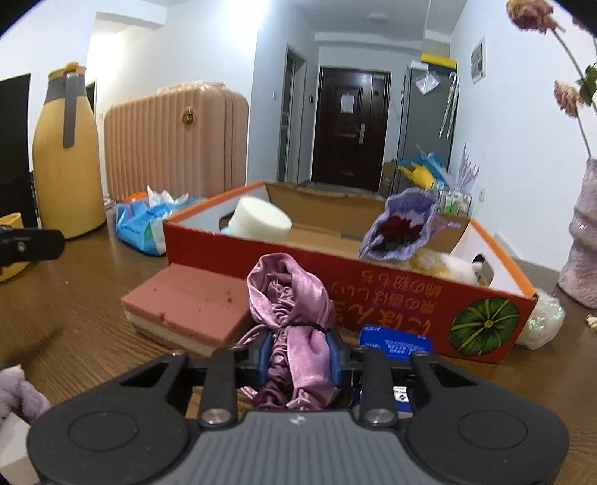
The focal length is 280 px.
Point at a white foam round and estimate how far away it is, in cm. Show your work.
Position in the image: (259, 221)
Opposite edges: (233, 213), (289, 231)
Apparent size = sqrt((289 - 233)^2 + (231 - 213)^2) = 59 px
Real size ≈ 5.8 cm
Depth = focal length * real size / apparent size = 280 * 5.8 / 59 = 27.5 cm
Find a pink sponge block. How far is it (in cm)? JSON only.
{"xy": [186, 306], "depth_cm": 18.8}
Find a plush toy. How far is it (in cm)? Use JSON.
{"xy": [448, 266], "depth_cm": 23.6}
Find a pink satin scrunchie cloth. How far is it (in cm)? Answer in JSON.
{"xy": [289, 298], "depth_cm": 14.6}
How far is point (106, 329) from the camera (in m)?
0.197
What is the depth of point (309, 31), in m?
3.027
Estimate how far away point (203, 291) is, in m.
0.206
